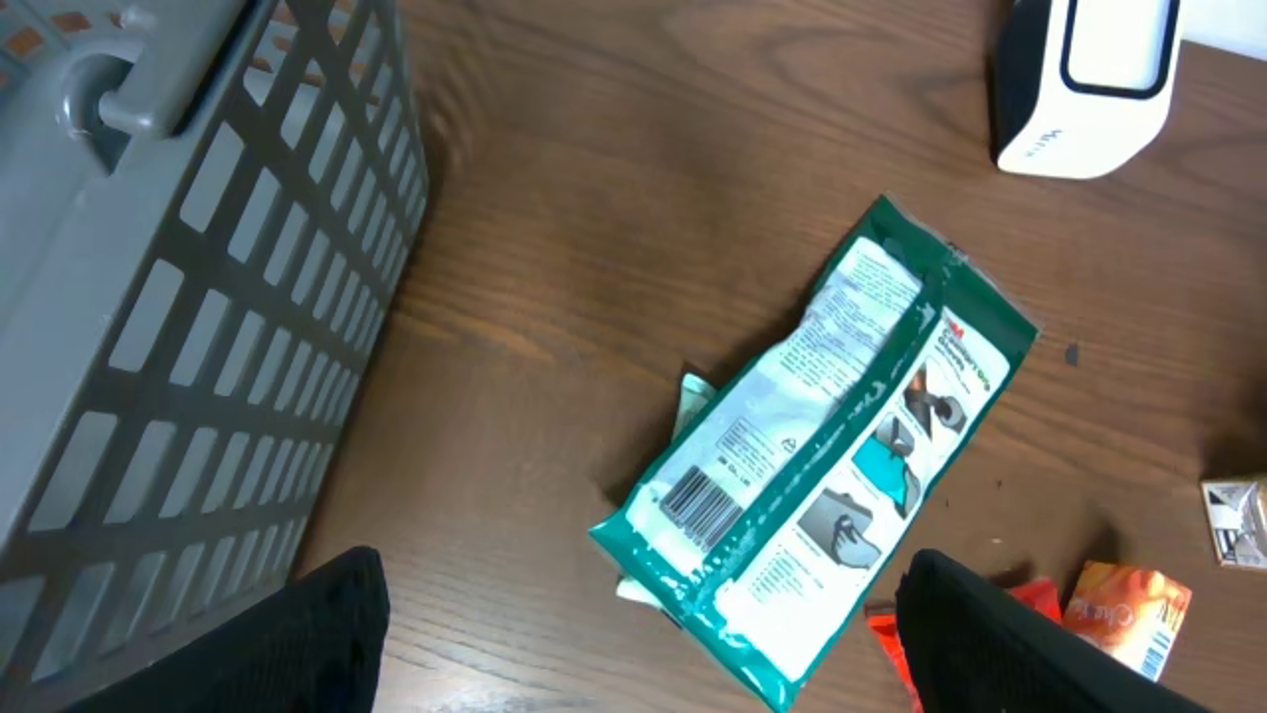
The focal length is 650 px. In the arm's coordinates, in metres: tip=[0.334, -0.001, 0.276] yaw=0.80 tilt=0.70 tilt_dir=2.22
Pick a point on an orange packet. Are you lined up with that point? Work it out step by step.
Orange packet: at (1129, 605)
Going straight down, the gripper lands at: (573, 527)
Error right in the image ≈ 0.305 m
Error up in the image ≈ -0.040 m
Image right, in the arm's axes = (cos(yaw), sin(yaw)) = (cos(0.80), sin(0.80)) = (0.697, 0.717)
Image up, in the arm's axes = (-sin(yaw), cos(yaw)) = (-0.717, 0.697)
Move = error right * image right + error up * image up = 0.305 * (0.697, 0.717) + (-0.040) * (-0.717, 0.697) = (0.241, 0.191) m
Target = tip + move = (0.334, -0.001) + (0.241, 0.191) = (0.575, 0.190) m
Distance to move = sqrt(0.241^2 + 0.191^2) = 0.308 m
Lined up (within 0.02 m)? 0.308 >= 0.02, so no
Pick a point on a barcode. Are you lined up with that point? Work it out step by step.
Barcode: at (697, 504)
Going straight down, the gripper lands at: (573, 527)
Error right in the image ≈ 0.064 m
Error up in the image ≈ 0.013 m
Image right, in the arm's axes = (cos(yaw), sin(yaw)) = (cos(0.80), sin(0.80)) = (0.697, 0.717)
Image up, in the arm's axes = (-sin(yaw), cos(yaw)) = (-0.717, 0.697)
Move = error right * image right + error up * image up = 0.064 * (0.697, 0.717) + 0.013 * (-0.717, 0.697) = (0.035, 0.055) m
Target = tip + move = (0.334, -0.001) + (0.035, 0.055) = (0.369, 0.054) m
Distance to move = sqrt(0.035^2 + 0.055^2) = 0.065 m
Lined up (within 0.02 m)? 0.065 >= 0.02, so no
